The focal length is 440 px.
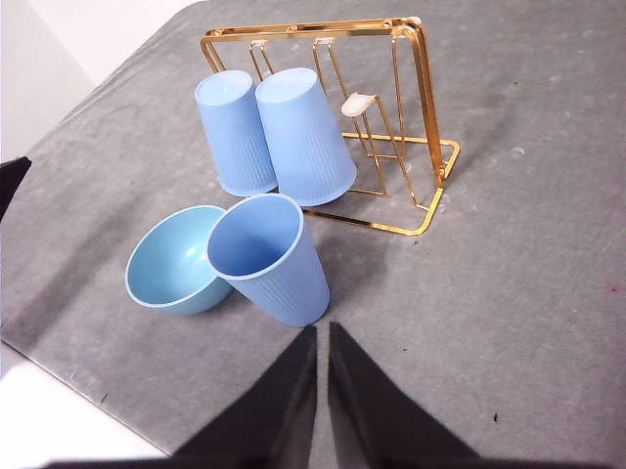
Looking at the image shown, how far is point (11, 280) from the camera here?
1.933 ft

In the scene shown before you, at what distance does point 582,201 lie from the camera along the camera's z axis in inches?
15.03

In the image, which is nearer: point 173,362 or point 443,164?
point 173,362

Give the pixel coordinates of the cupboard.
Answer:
(429, 186)

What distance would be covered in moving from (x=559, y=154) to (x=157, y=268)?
41.4cm

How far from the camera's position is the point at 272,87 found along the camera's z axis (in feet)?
1.258

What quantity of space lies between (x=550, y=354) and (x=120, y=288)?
1.441ft

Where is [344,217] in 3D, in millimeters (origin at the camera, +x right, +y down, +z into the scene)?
(25, -17, 460)

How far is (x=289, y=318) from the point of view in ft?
1.238

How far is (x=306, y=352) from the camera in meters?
0.102

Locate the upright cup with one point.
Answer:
(268, 256)

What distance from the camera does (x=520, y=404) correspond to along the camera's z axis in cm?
30.3

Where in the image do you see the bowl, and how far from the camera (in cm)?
[175,258], 47.4 cm

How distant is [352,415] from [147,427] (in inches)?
14.55

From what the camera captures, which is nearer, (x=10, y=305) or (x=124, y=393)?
(x=124, y=393)

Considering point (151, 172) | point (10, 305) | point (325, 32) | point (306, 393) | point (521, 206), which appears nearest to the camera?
point (306, 393)

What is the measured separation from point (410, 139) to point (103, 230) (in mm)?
416

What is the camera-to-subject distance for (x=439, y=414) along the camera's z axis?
0.316 metres

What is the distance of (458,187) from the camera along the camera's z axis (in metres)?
0.437

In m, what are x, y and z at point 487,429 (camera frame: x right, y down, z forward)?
(0.113, 0.133, 0.300)
